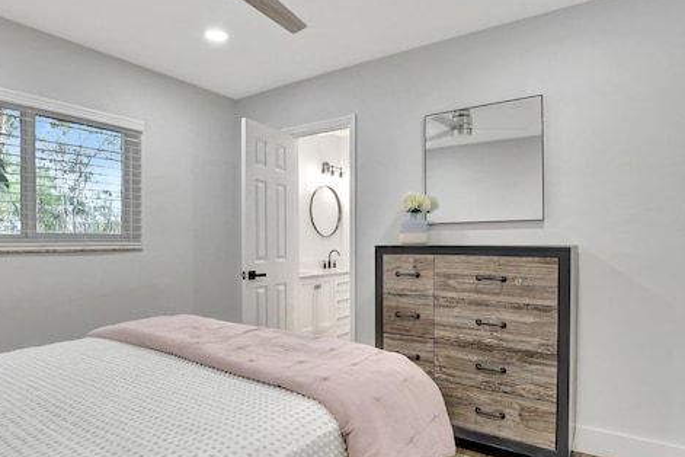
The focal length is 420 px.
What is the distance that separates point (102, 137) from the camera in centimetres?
310

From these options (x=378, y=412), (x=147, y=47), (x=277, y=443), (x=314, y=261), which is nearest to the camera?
(x=277, y=443)

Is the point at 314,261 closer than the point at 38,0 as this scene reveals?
No

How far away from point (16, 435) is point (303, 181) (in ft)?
12.8

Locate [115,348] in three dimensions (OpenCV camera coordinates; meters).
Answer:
(-1.00, 0.53, 1.81)

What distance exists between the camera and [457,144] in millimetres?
2850

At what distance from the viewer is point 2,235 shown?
2.55m

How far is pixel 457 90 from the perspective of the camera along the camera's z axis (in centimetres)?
288

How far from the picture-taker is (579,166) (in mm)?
2439

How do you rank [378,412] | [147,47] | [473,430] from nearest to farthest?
[378,412] → [473,430] → [147,47]

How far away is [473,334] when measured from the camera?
7.59 feet

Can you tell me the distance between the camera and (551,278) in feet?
6.91

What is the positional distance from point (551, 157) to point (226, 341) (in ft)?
6.94

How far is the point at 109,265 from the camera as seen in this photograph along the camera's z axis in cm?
304

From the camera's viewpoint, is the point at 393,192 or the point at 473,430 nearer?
the point at 473,430

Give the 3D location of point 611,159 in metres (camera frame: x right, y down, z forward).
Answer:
(1.49, -0.38, 2.35)

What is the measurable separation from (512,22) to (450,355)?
2087 mm

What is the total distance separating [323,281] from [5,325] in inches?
105

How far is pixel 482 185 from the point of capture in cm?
275

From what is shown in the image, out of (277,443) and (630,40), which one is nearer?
(277,443)

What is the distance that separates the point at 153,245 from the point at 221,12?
1.81 m

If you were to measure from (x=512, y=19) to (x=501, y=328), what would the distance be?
6.19 ft

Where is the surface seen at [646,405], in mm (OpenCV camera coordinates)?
(1620, 947, 2200)
